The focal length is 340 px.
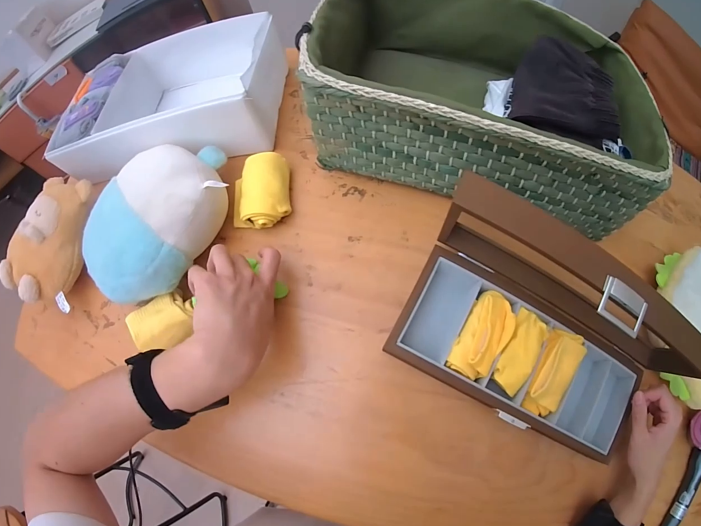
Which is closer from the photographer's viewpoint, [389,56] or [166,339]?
[166,339]

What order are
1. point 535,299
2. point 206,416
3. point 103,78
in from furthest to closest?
point 103,78
point 206,416
point 535,299

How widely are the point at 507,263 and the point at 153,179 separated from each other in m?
0.394

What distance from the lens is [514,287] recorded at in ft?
1.089

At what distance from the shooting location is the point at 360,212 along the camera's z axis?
418 millimetres

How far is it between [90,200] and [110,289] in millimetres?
186

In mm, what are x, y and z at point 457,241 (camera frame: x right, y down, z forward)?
(110, -23, 341)

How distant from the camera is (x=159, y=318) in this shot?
0.345 metres

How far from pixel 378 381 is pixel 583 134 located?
1.193 feet

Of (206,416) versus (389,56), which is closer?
(206,416)

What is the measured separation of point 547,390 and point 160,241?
16.89 inches

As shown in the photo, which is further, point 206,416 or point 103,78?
point 103,78

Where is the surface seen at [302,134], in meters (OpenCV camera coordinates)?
(-0.065, -0.184, 0.464)

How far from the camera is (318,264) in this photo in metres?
0.400

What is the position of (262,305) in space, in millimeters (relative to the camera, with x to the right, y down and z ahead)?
(-79, 38, 300)

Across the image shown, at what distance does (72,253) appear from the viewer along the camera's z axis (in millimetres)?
379

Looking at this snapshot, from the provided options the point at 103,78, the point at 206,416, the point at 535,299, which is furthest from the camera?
the point at 103,78

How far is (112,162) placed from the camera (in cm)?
39.2

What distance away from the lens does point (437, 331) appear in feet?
1.192

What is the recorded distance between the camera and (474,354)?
0.994ft

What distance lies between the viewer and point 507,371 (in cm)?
30.6

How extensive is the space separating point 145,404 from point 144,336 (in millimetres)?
142

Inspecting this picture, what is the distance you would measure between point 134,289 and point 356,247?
10.34 inches
